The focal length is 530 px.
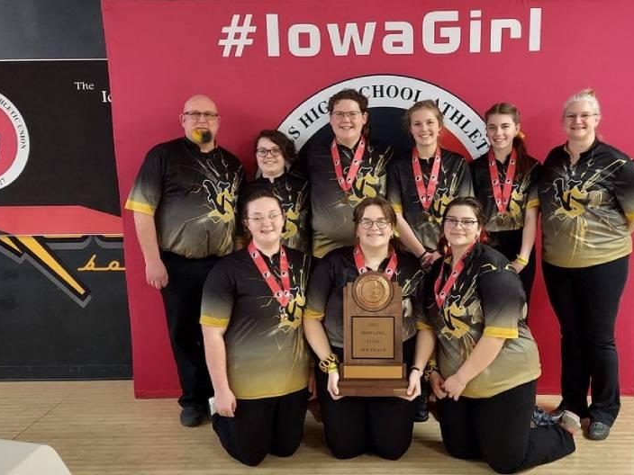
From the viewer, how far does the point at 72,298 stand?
11.1 ft

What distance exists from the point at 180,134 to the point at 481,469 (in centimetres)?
229

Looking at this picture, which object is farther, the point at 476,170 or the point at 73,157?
the point at 73,157

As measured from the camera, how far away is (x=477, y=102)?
9.36 ft

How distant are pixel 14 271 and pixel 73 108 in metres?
1.09

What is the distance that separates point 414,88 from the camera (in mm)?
2864

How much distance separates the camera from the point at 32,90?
3.18 meters

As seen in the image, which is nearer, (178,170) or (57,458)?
(57,458)

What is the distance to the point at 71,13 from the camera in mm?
3116

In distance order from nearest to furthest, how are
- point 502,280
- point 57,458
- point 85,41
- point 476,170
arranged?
point 57,458
point 502,280
point 476,170
point 85,41

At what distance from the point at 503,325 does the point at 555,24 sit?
1.67 m

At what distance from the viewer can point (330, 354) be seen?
7.53 ft

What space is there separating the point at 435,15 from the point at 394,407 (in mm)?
1992

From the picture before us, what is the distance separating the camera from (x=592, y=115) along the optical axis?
2355 millimetres

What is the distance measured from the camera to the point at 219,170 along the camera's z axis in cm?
274

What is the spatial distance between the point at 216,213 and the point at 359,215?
2.81 ft

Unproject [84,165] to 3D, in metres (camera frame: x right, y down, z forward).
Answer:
(-1.40, -0.43, 3.23)

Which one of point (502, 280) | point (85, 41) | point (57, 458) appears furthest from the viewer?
point (85, 41)

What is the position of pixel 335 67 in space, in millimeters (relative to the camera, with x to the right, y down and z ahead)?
(101, -920, 2870)

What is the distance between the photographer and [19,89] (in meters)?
3.18

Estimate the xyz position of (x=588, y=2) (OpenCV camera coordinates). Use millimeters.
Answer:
(1411, -1223, 2716)

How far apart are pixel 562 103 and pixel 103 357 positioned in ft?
10.3

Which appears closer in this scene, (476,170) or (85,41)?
(476,170)
